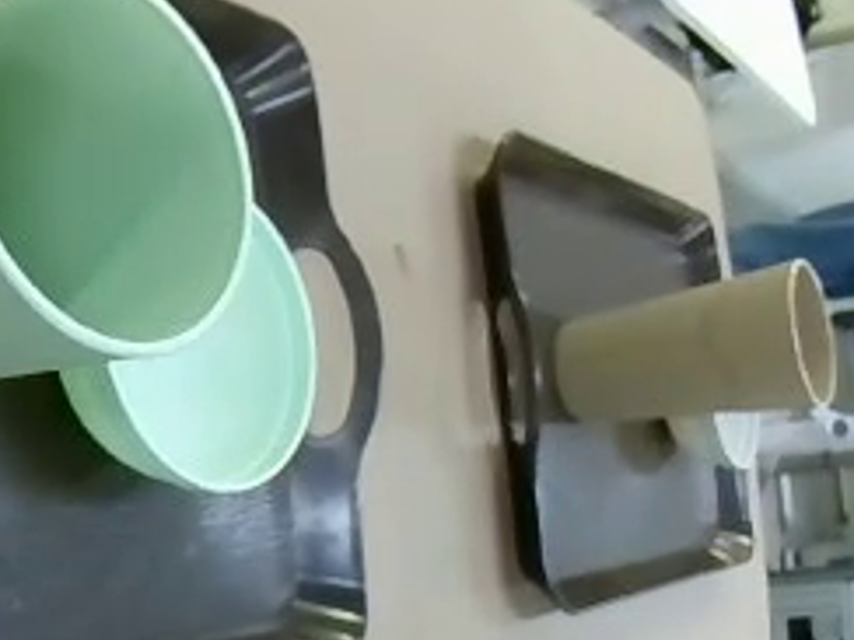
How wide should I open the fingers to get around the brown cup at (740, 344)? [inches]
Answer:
2.7 inches
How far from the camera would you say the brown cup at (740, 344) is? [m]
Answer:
About 0.678 metres.
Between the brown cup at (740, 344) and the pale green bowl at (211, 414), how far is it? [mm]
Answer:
Straight line: 364 millimetres.
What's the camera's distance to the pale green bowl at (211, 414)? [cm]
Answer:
That's 46.4 centimetres.
